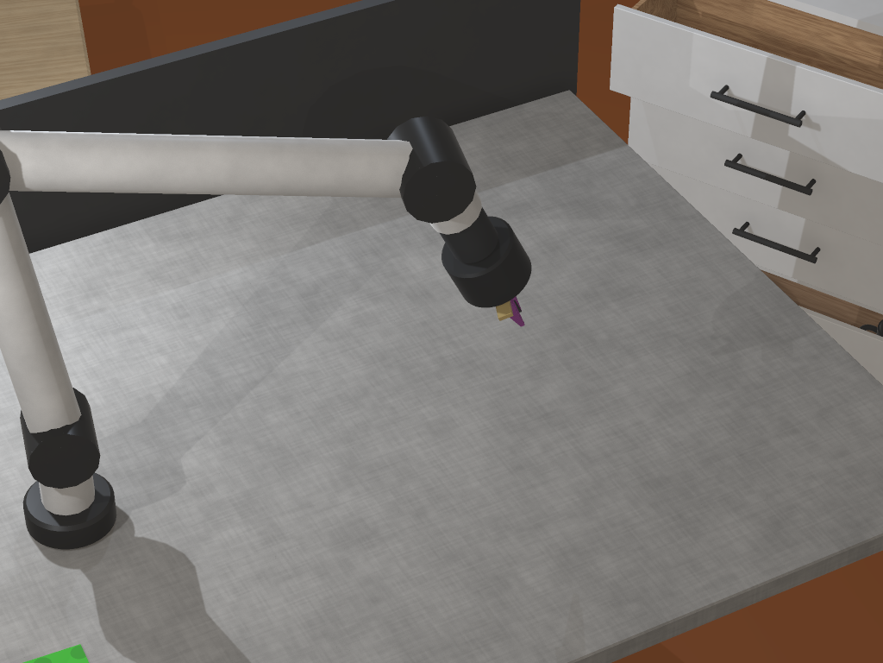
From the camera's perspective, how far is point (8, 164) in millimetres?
2169

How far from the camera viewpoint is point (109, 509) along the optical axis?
2475 mm

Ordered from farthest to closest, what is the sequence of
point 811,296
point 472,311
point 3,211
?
point 811,296 > point 472,311 > point 3,211

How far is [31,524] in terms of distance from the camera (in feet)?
8.086

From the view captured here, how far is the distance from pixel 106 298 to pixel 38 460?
0.461m

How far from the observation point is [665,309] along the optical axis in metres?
2.794

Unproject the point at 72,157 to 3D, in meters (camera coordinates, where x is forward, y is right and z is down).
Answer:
(2.184, -0.356, -0.167)

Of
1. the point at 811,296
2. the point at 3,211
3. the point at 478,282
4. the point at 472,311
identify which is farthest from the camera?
the point at 811,296

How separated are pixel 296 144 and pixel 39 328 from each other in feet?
1.068

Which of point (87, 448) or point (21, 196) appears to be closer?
point (87, 448)

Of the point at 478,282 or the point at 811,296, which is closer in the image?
the point at 478,282

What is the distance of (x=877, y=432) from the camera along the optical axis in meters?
2.618

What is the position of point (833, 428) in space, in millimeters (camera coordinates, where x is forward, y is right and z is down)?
(2623, 453, 112)

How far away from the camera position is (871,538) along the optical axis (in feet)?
8.147

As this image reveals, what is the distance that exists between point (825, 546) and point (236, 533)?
2.111 ft

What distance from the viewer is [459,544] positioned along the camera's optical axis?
2476mm

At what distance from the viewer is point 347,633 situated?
7.789 feet

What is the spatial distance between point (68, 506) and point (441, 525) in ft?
1.332

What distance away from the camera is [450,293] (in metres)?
2.820

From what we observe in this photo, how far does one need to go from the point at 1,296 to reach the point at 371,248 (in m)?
0.724

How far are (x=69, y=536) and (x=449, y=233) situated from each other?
53.4 cm

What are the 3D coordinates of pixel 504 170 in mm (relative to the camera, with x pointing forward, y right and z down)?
(3025, 84, -214)
